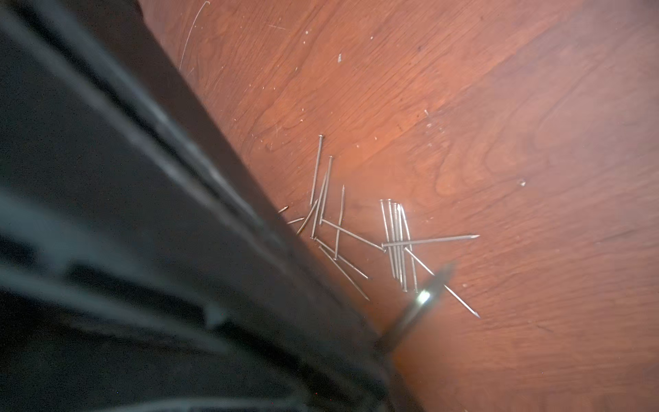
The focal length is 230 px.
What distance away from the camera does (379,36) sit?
0.188 metres

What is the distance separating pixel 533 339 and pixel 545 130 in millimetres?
139

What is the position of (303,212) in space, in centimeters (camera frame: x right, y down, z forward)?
(-2.4, 0.0, 27.4)

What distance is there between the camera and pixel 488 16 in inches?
5.87

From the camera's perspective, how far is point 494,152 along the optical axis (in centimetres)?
16.1

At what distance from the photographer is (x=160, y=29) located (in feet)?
1.219

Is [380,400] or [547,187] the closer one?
[380,400]

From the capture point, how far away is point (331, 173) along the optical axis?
241 millimetres

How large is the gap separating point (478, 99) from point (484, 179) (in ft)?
0.172

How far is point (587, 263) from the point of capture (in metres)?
0.146

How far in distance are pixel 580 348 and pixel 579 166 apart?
0.116m

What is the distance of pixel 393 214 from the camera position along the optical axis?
0.695ft

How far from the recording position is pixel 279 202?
0.966 feet

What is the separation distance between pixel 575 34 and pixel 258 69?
26.7 centimetres

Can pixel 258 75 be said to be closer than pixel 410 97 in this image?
No

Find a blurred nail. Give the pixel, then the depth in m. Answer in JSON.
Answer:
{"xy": [421, 300], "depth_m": 0.214}

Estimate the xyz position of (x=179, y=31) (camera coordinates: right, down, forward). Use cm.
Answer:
(-21.6, -25.3, 34.4)

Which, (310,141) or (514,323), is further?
(310,141)
